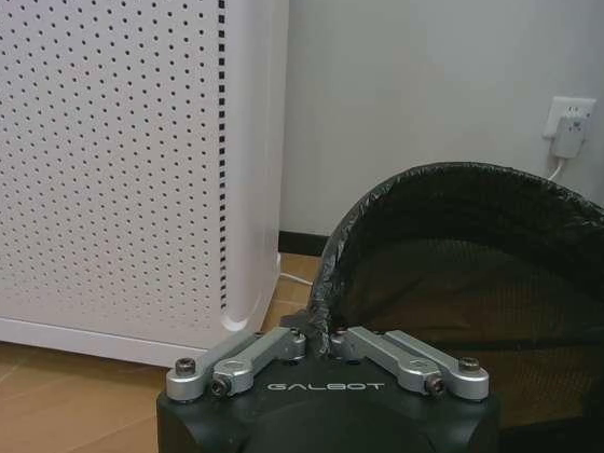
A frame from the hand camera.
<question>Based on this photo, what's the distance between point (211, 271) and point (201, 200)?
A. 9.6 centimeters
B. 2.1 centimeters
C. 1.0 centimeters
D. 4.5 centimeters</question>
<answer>A</answer>
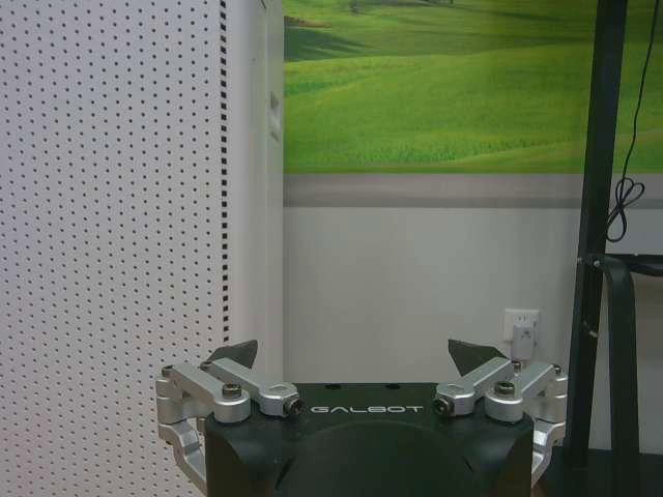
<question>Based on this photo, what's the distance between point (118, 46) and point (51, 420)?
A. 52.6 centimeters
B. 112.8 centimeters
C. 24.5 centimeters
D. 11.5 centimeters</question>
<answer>A</answer>
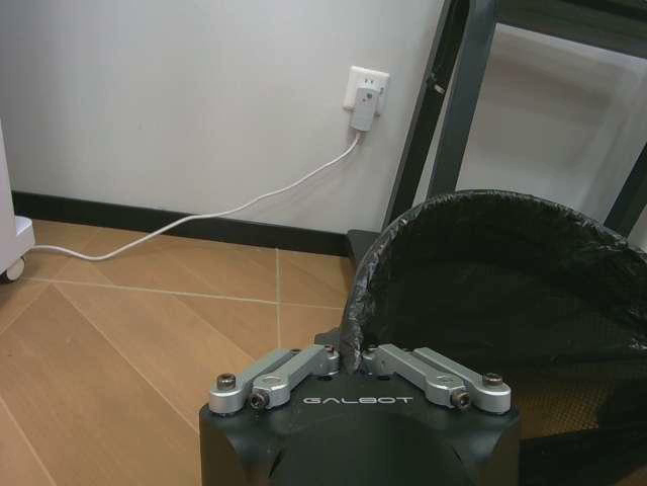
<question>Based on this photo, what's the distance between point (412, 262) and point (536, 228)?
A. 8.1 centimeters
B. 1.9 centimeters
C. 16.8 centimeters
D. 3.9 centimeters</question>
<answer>A</answer>
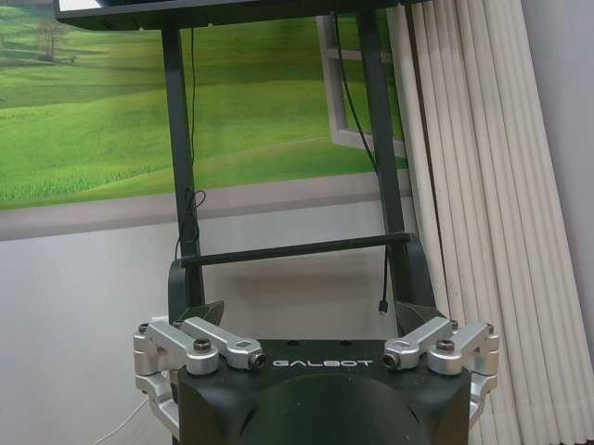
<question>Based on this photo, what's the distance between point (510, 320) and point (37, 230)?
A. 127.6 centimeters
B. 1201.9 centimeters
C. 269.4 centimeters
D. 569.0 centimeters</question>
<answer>A</answer>
